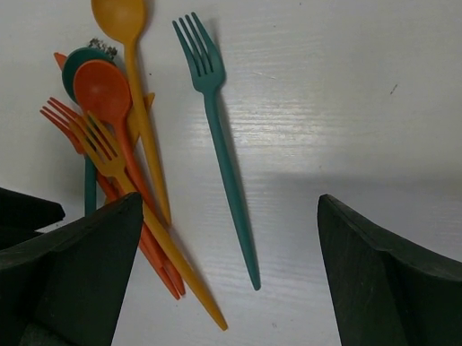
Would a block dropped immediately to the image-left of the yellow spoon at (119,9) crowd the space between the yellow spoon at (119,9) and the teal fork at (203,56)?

No.

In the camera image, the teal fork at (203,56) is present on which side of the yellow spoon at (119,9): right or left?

Right.

